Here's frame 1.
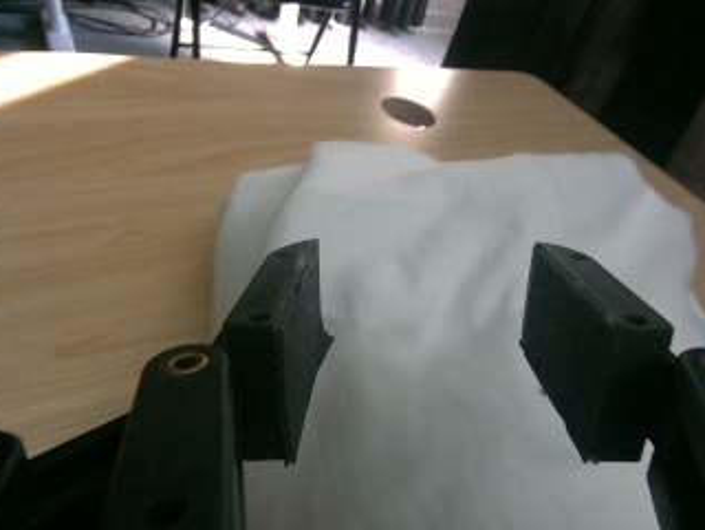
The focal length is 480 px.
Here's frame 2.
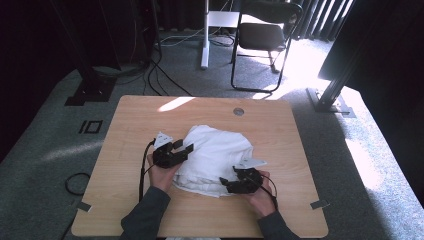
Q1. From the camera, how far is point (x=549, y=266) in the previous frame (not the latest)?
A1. 94 mm.

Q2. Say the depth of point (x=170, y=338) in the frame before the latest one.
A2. 207 mm.

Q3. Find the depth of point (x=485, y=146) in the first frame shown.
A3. 407 mm.

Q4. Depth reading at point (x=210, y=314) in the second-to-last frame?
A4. 219 mm.

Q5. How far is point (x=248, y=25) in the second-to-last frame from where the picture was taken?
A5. 1979 mm.

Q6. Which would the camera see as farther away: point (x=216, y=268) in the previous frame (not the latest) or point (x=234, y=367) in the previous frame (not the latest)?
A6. Point (x=216, y=268) in the previous frame (not the latest).

